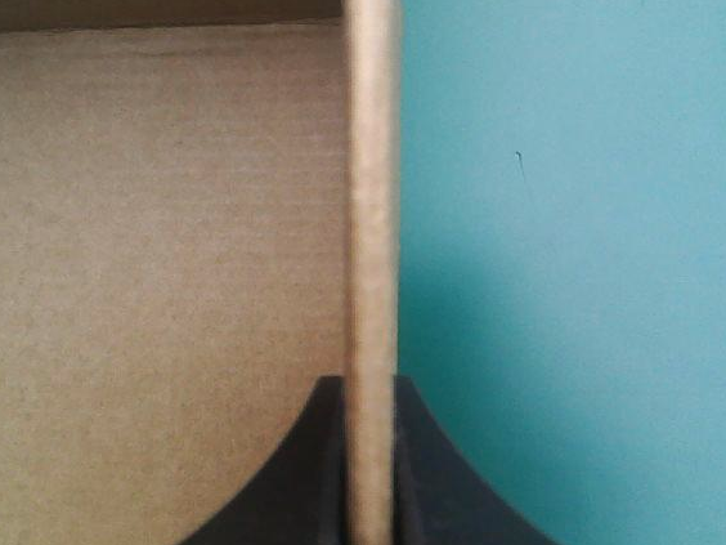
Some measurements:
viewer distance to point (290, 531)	7.1 cm
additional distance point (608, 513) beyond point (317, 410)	14.4 cm
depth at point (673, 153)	27.1 cm
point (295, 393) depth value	17.7 cm
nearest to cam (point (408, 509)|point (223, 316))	point (408, 509)
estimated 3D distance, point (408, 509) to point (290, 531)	1.5 cm
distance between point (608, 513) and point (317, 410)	18.9 cm
